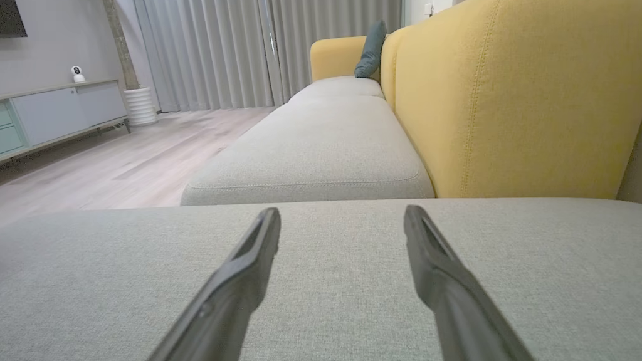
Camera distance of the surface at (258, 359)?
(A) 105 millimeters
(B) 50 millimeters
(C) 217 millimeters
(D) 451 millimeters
(C)
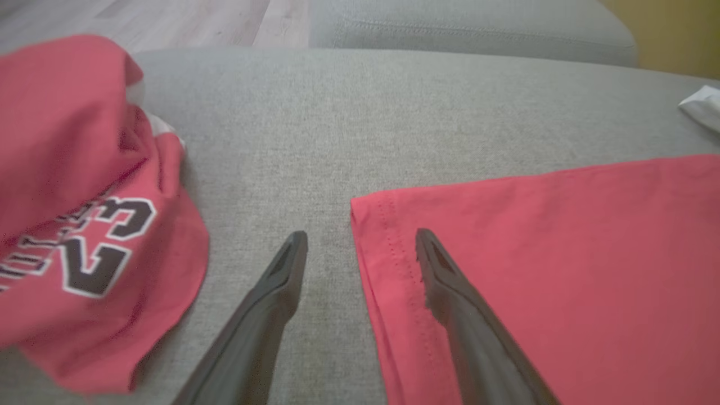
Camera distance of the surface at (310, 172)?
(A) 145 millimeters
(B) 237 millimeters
(A)
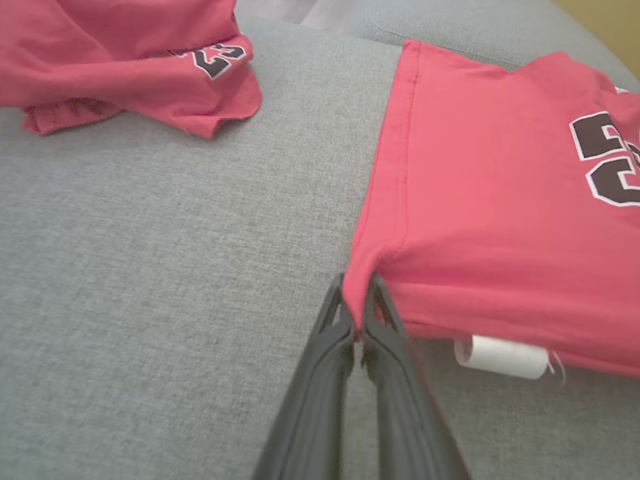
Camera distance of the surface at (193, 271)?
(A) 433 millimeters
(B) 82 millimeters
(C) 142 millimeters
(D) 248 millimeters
(C)
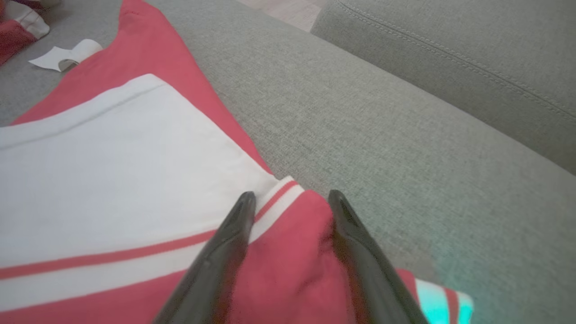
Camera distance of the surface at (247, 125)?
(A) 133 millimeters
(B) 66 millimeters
(A)
